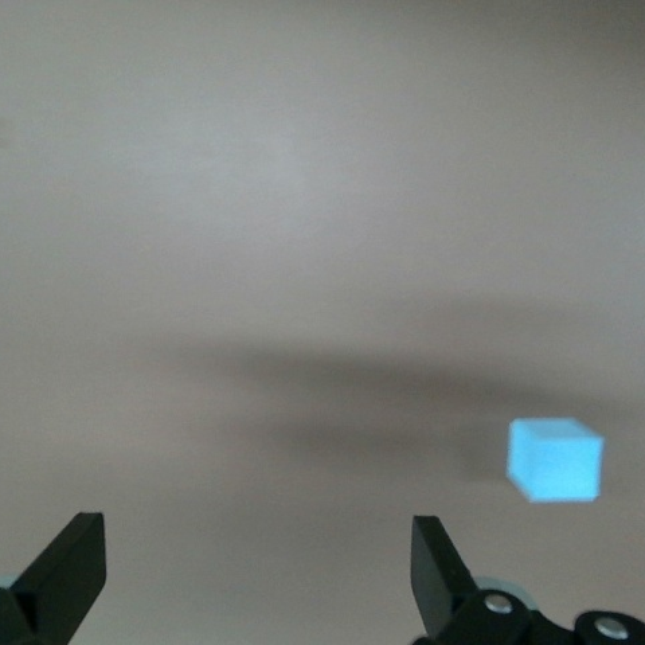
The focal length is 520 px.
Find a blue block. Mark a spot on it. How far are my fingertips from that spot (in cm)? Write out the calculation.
Where the fingertips would meet: pixel (260, 525), depth ≈ 16.4 cm
Blue block: pixel (555, 453), depth ≈ 49.5 cm
Ahead = object depth - fingertip depth = 49.5 - 16.4 = 33.1 cm
Right of the fingertips ≈ 26.2 cm
Down from the fingertips ≈ 5.8 cm
Total distance = √(ahead² + right² + down²) = √(33.1² + 26.2² + 5.8²) = 42.6 cm
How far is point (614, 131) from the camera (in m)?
0.486
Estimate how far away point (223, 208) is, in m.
0.506
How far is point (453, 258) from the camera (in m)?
0.512
